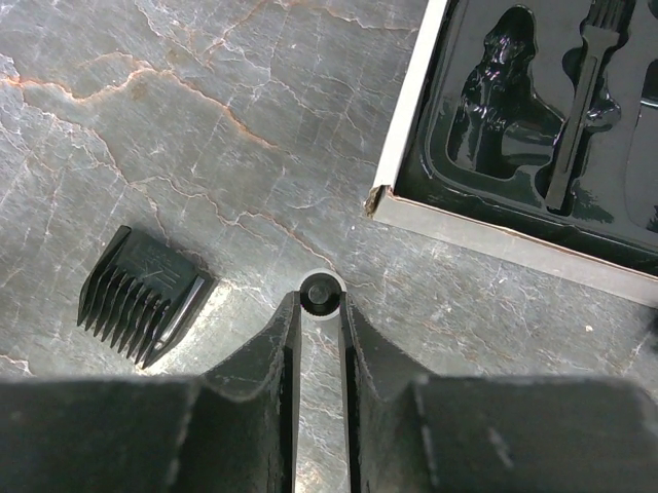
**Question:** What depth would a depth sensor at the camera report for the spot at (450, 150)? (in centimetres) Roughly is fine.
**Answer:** ~14 cm.

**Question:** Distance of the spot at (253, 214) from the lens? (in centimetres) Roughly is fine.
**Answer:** ~19 cm.

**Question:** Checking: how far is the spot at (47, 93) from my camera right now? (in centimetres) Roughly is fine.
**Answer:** ~20 cm.

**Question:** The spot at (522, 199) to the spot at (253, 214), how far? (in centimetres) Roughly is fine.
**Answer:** ~12 cm.

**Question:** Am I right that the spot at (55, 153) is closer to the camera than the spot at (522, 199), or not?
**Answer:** No.

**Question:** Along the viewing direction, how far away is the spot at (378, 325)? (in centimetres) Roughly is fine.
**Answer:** ~18 cm.

